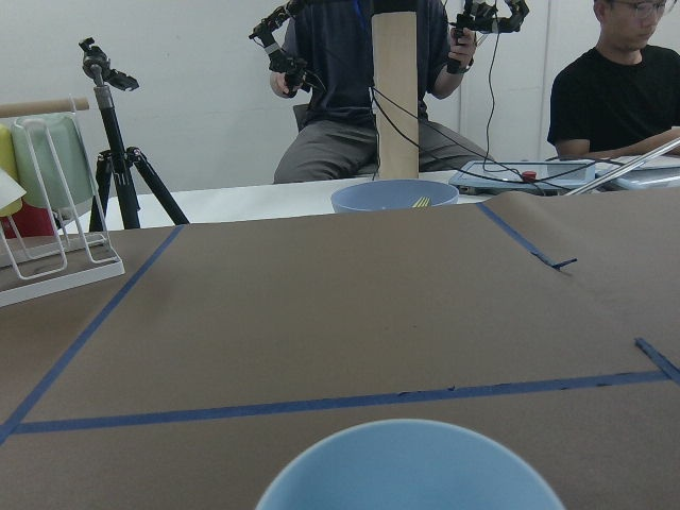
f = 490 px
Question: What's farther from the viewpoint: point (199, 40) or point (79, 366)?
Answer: Point (199, 40) is the more distant one.

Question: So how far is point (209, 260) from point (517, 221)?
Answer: Just about 35.4cm.

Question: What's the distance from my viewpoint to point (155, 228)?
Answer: It's 65.2cm away.

